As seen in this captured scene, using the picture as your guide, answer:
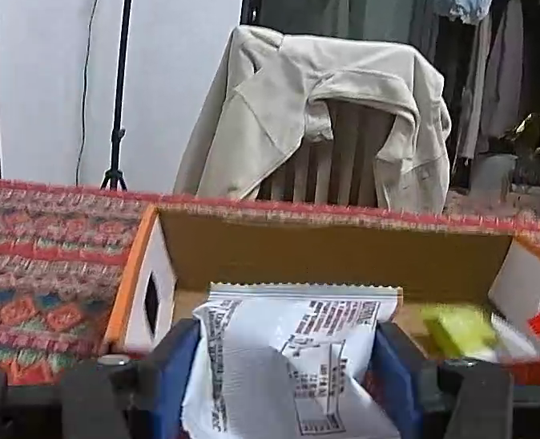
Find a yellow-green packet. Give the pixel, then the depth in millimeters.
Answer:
(456, 327), 418 millimeters

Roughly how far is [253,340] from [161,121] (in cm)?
183.1

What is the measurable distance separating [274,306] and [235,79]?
1.157 metres

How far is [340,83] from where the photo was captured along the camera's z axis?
1.259 meters

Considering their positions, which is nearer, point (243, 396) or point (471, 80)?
point (243, 396)

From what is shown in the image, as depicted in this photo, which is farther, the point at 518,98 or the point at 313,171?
the point at 518,98

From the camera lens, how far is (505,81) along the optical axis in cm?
326.3

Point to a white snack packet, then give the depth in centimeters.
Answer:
(292, 380), 13.4 centimeters

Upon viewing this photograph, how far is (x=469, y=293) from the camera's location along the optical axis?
20.63 inches

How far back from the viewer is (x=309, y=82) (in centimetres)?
125.7

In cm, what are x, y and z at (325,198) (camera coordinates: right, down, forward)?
(12.6, -4.7, 135.5)

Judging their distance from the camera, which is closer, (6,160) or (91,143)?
(6,160)

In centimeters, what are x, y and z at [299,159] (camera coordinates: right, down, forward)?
(6.4, -13.3, 132.0)

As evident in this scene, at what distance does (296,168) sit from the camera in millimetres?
1327

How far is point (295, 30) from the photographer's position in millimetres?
2103

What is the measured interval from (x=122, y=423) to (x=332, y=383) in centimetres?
6.2

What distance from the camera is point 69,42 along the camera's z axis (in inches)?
65.43

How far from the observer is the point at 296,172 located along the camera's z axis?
52.44 inches

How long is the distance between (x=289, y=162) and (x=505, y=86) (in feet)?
8.064
